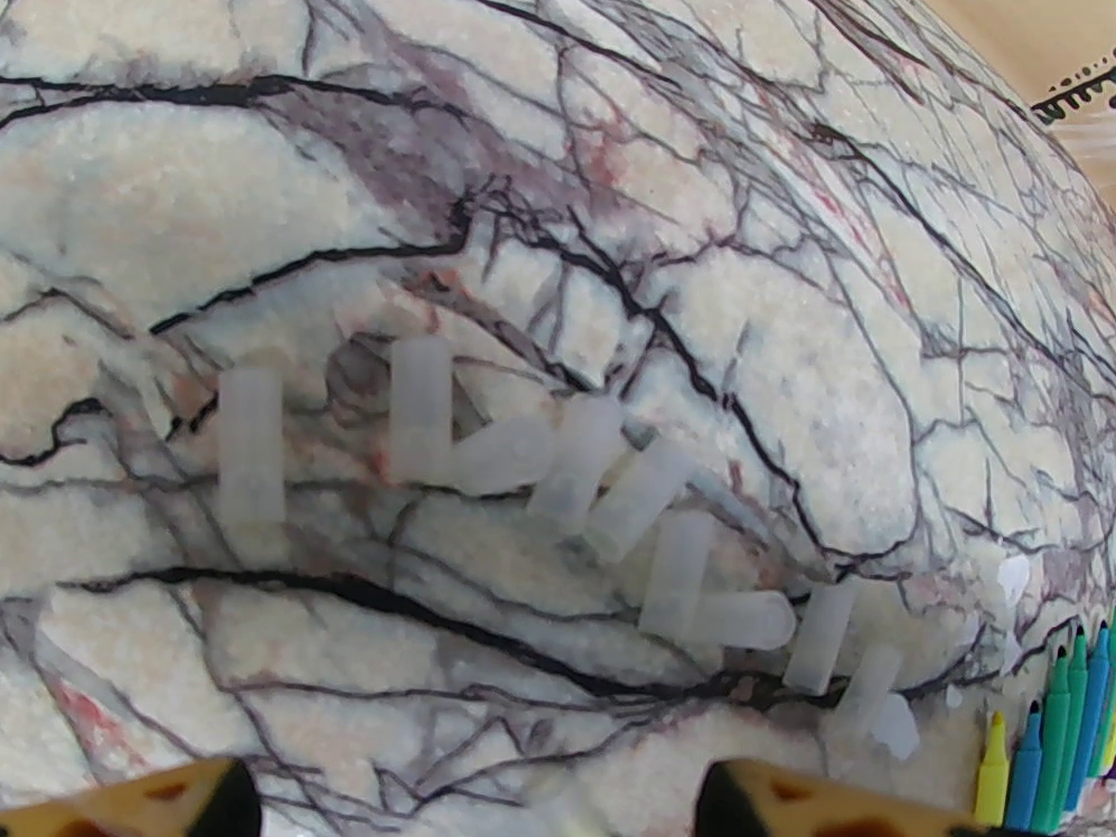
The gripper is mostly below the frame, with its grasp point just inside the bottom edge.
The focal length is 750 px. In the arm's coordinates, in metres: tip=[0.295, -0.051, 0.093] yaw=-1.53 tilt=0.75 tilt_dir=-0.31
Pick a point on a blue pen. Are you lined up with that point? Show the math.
Blue pen: pixel (1031, 749)
Spot straight below the gripper: (332, 695)
Error right in the picture: about 0.321 m
Error up in the picture: about -0.071 m
Picture right, in the arm's axes = (cos(yaw), sin(yaw)) = (cos(-1.53), sin(-1.53)) = (0.041, -0.999)
Picture up, in the arm's axes = (-sin(yaw), cos(yaw)) = (0.999, 0.041)
Move = error right * picture right + error up * picture up = 0.321 * (0.041, -0.999) + (-0.071) * (0.999, 0.041) = (-0.058, -0.324) m
Goal = tip + move = (0.295, -0.051) + (-0.058, -0.324) = (0.237, -0.375) m
Distance to move = sqrt((-0.058)^2 + (-0.324)^2) = 0.329 m
Lined up (within 0.02 m)? 0.329 >= 0.02, so no
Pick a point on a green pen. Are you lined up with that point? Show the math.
Green pen: pixel (1056, 705)
Spot straight below the gripper: (332, 695)
Error right in the picture: about 0.353 m
Error up in the picture: about -0.055 m
Picture right, in the arm's axes = (cos(yaw), sin(yaw)) = (cos(-1.53), sin(-1.53)) = (0.041, -0.999)
Picture up, in the arm's axes = (-sin(yaw), cos(yaw)) = (0.999, 0.041)
Move = error right * picture right + error up * picture up = 0.353 * (0.041, -0.999) + (-0.055) * (0.999, 0.041) = (-0.040, -0.355) m
Goal = tip + move = (0.295, -0.051) + (-0.040, -0.355) = (0.255, -0.406) m
Distance to move = sqrt((-0.040)^2 + (-0.355)^2) = 0.357 m
Lined up (within 0.02 m)? 0.357 >= 0.02, so no
